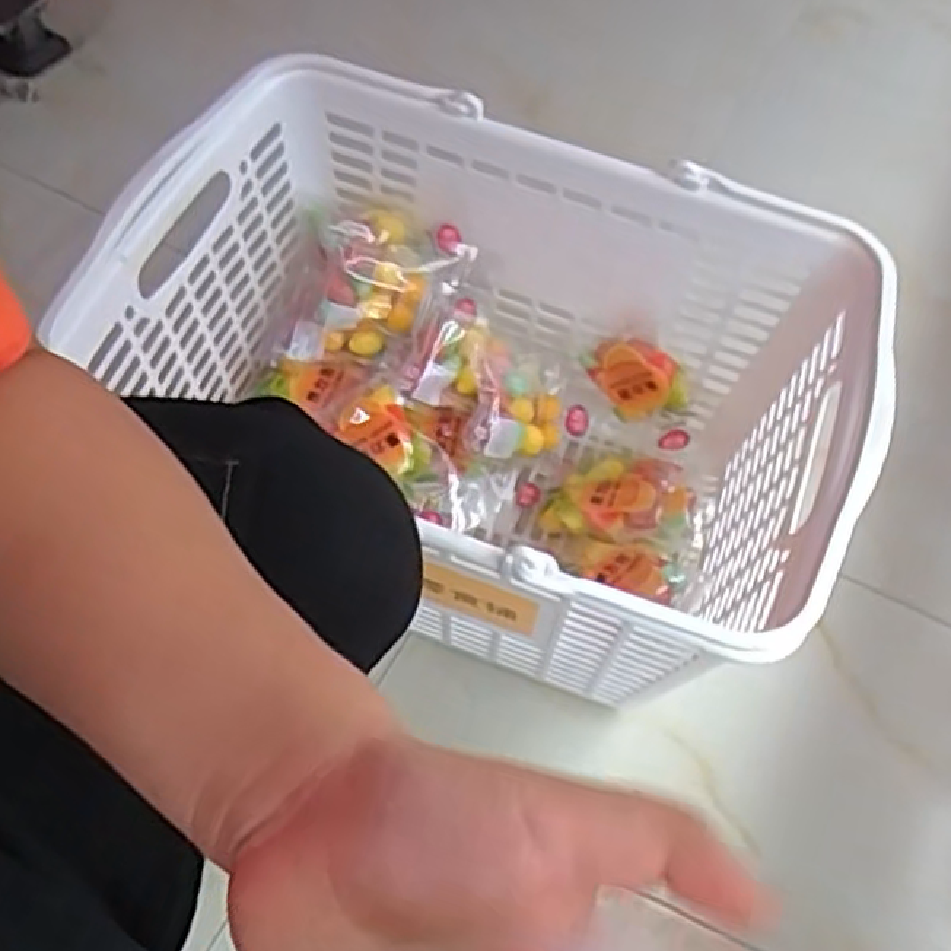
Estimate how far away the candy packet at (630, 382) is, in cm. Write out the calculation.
Endpoints: (587, 374), (684, 374)
Actual size: about 7.2 cm
Size in the image = 684 - 587 = 97 px
Focal length: about 980 px
Distance from the camera = focal length * actual size / size in the image = 980 * 7.2 / 97 = 72.7 cm
